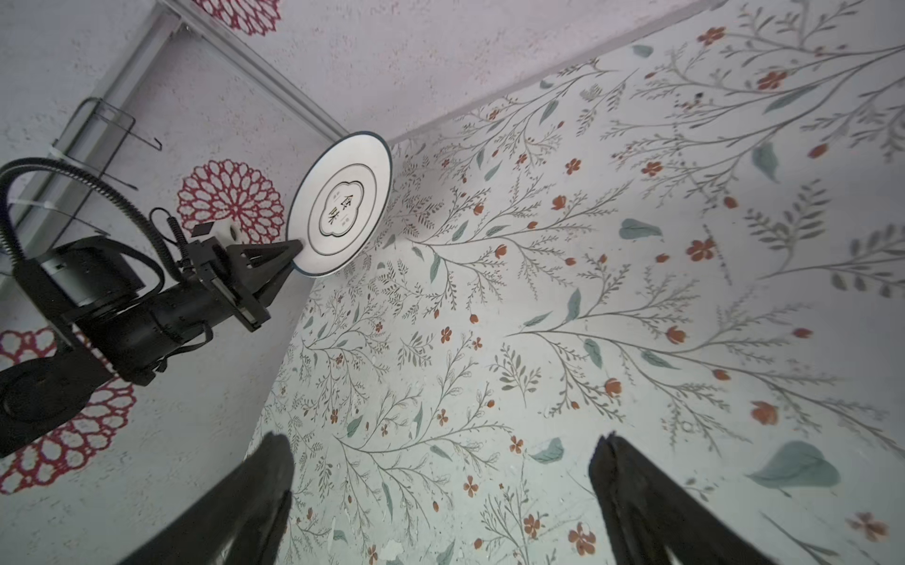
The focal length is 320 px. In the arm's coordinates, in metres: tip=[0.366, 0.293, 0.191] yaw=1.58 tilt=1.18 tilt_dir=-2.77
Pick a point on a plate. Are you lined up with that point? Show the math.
Plate: at (343, 205)
Where the gripper would land if lowered vertically: (626, 482)
Offset right in the picture: about -0.216 m
Offset up in the picture: about 0.278 m
Picture right, in the arm's axes = (cos(yaw), sin(yaw)) = (cos(1.58), sin(1.58)) = (-0.009, 1.000)
Picture up, in the arm's axes = (-sin(yaw), cos(yaw)) = (-1.000, -0.009)
Move = offset right * picture right + offset up * picture up = -0.216 * (-0.009, 1.000) + 0.278 * (-1.000, -0.009) = (-0.276, -0.219) m
Target = tip + move = (0.366, 0.293) + (-0.276, -0.219) = (0.090, 0.074) m
Distance to move = sqrt((-0.276)^2 + (-0.219)^2) = 0.352 m
Lined up (within 0.02 m)? 0.352 >= 0.02, so no
